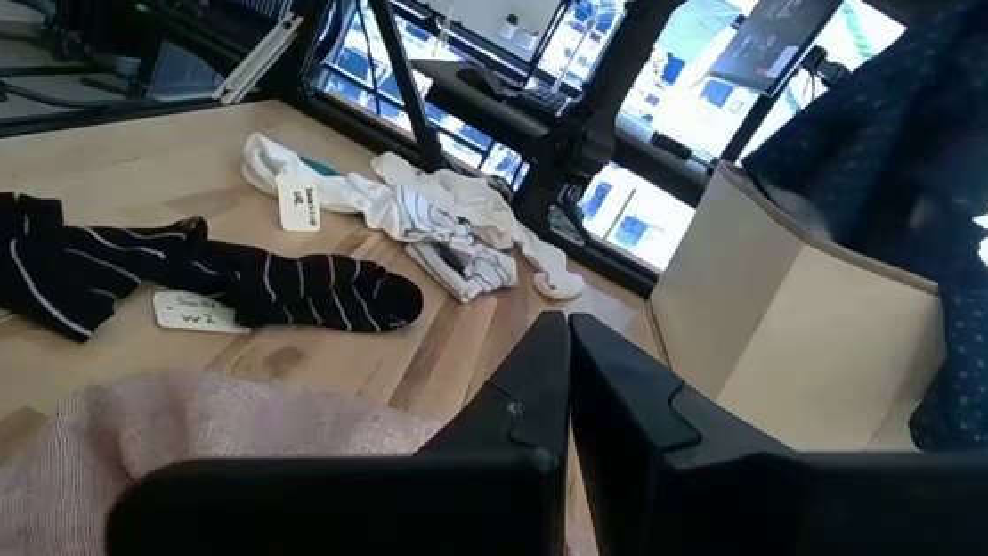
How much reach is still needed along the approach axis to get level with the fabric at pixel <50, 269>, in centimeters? Close to 17.9cm.
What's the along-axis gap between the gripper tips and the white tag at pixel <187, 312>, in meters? 0.198m from the fingertips.
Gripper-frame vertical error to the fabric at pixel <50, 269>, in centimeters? Go 6.6cm down.
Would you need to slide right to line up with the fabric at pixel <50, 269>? no
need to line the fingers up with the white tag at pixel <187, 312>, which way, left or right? That's left.
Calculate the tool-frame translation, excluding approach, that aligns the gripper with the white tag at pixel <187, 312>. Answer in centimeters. It's 20.4cm left and 10.1cm down.
